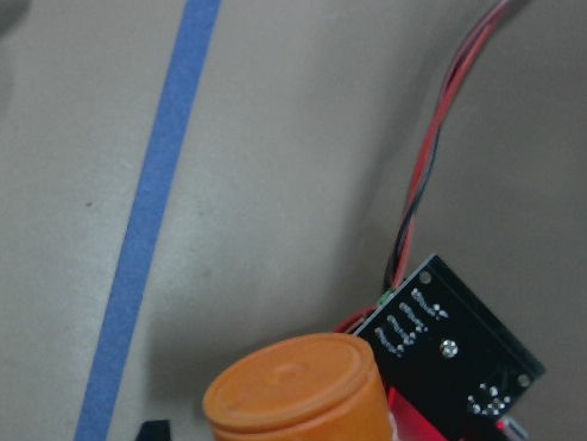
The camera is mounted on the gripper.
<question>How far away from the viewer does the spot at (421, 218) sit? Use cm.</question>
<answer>About 17 cm</answer>
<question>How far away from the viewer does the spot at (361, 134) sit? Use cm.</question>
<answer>About 17 cm</answer>
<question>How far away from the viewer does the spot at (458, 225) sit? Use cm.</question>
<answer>About 17 cm</answer>
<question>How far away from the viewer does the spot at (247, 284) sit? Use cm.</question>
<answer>About 17 cm</answer>
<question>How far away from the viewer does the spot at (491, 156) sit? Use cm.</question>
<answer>About 17 cm</answer>
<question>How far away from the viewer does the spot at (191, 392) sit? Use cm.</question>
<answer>About 17 cm</answer>
